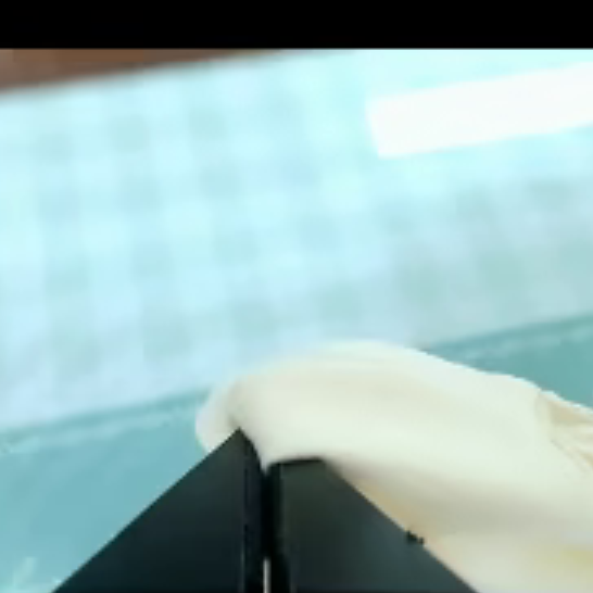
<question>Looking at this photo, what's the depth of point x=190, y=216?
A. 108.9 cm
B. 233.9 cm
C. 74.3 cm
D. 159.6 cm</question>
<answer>C. 74.3 cm</answer>
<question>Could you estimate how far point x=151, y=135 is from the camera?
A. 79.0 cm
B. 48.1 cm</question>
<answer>A. 79.0 cm</answer>
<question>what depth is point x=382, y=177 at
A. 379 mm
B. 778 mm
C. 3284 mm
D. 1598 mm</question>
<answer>B. 778 mm</answer>
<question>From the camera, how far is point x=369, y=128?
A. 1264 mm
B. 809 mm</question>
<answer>B. 809 mm</answer>
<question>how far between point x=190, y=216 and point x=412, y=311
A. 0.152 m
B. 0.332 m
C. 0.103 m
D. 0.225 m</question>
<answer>D. 0.225 m</answer>
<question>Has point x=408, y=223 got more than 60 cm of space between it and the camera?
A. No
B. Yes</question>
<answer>B. Yes</answer>
